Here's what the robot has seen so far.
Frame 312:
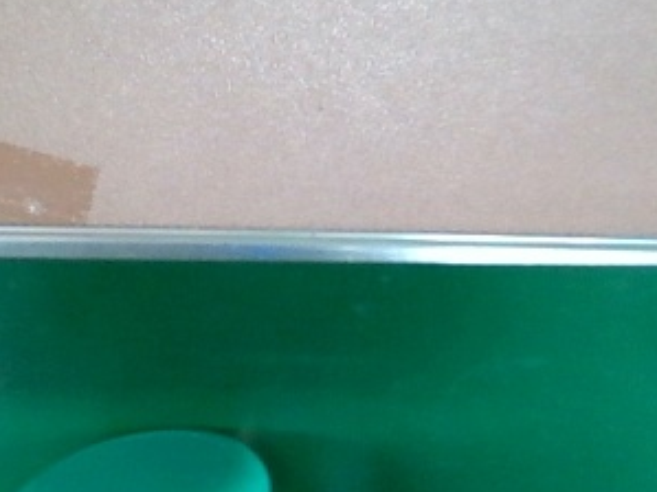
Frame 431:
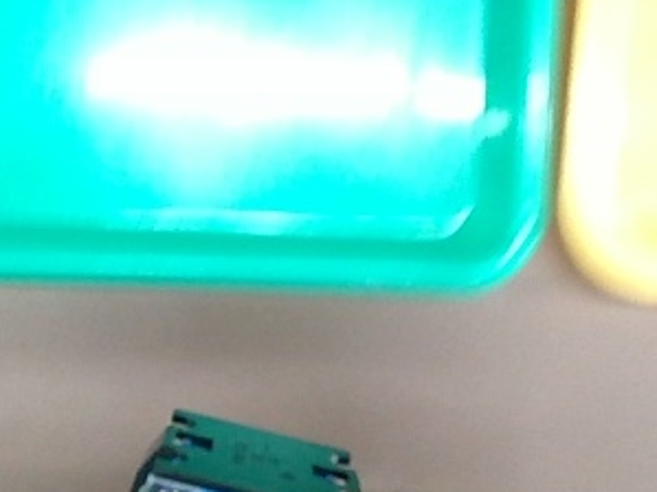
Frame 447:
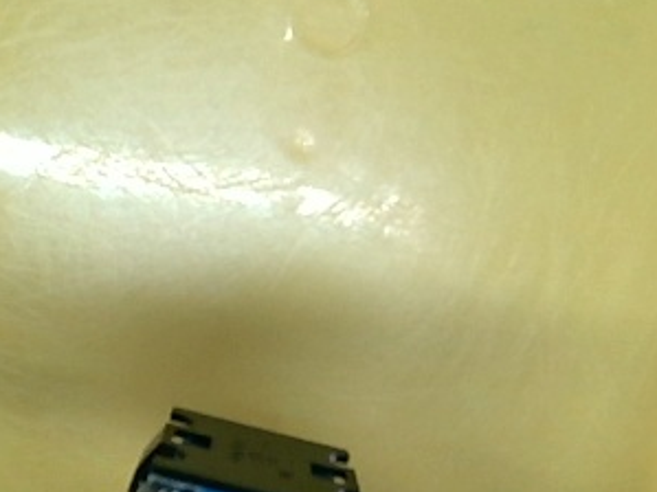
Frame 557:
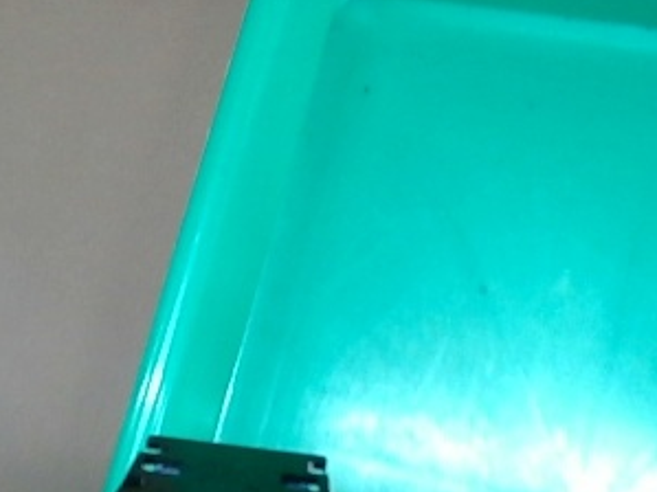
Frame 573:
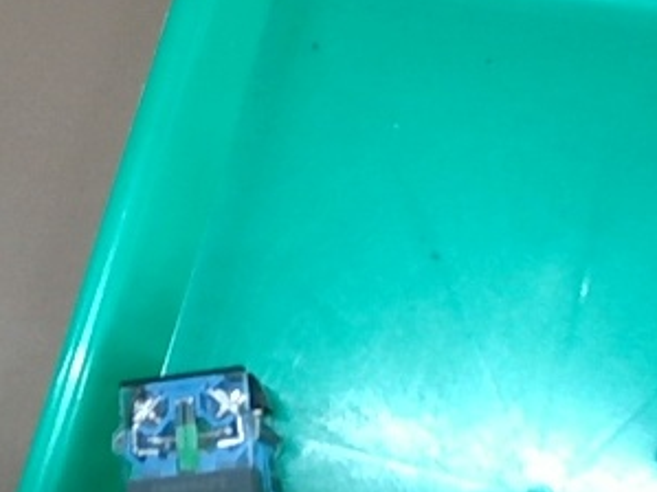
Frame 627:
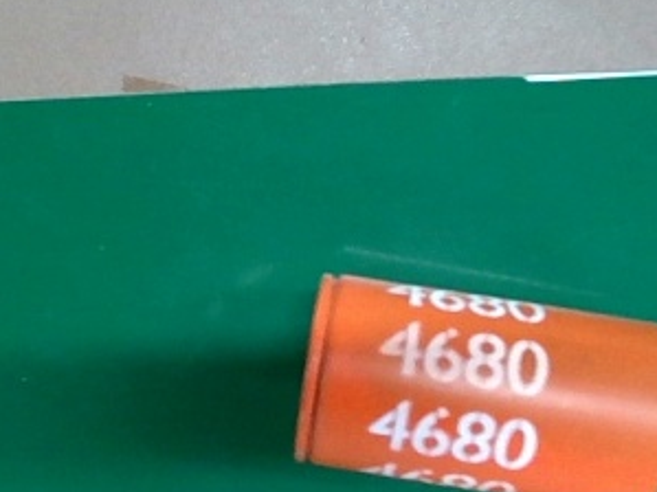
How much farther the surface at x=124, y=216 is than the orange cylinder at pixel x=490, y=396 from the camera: 4.2 cm.
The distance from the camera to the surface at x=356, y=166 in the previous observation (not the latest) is 24.6 cm.
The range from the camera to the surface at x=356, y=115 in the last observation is 21.6 cm.
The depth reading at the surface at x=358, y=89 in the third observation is 19.5 cm.
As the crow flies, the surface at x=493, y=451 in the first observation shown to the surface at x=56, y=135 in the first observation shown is 12.4 cm.
